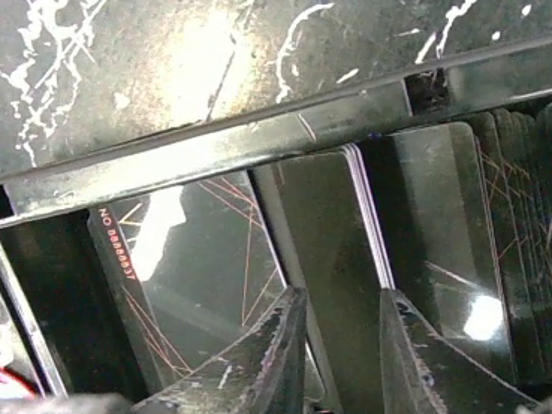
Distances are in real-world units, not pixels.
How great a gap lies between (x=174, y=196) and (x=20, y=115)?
6.4cm

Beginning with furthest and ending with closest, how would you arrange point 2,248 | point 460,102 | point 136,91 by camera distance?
point 136,91, point 2,248, point 460,102

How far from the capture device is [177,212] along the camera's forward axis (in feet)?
0.629

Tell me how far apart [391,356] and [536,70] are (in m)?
0.065

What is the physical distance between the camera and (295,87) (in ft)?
0.599

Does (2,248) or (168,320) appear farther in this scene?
(168,320)

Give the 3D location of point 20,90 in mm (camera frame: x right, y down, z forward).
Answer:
(-85, -39, 209)

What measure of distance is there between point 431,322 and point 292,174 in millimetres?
61

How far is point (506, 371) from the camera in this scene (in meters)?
0.171

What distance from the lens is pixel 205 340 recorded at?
202mm

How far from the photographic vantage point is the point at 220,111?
0.191m

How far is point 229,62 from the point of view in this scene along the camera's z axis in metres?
0.186

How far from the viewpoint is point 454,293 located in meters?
0.169

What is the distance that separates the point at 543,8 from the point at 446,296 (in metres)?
0.087

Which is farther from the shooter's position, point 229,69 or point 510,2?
point 229,69

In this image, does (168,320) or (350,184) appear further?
(168,320)

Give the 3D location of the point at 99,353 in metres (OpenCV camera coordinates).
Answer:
(-0.059, 0.049, 0.203)

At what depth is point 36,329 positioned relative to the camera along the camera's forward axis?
185mm

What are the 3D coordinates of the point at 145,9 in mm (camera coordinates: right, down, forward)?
(-40, -61, 189)

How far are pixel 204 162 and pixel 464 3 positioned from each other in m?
0.088

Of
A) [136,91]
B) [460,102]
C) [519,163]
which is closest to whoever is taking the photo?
[460,102]

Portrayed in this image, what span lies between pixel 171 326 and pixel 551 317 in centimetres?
12.4

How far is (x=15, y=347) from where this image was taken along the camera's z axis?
0.239 m
